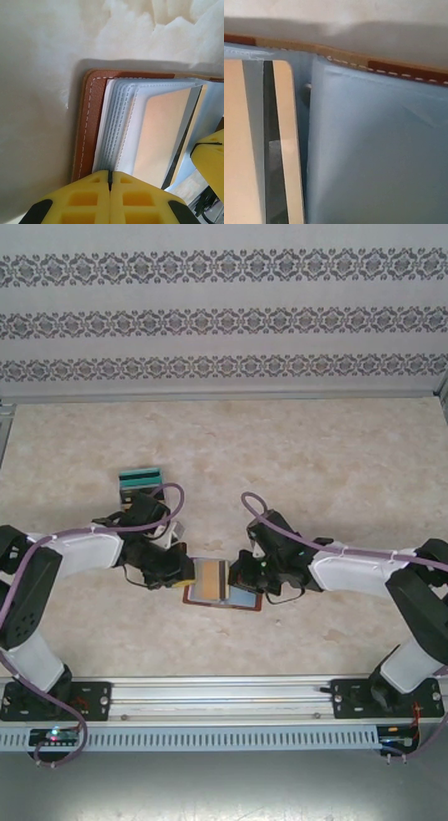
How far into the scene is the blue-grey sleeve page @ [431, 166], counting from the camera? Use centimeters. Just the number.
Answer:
7.1
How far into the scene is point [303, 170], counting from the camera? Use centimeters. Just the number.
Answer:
9.4
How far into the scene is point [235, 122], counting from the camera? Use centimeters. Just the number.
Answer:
10.2
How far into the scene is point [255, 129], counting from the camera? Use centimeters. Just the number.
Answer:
9.8
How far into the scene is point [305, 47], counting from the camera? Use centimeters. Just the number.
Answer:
9.7
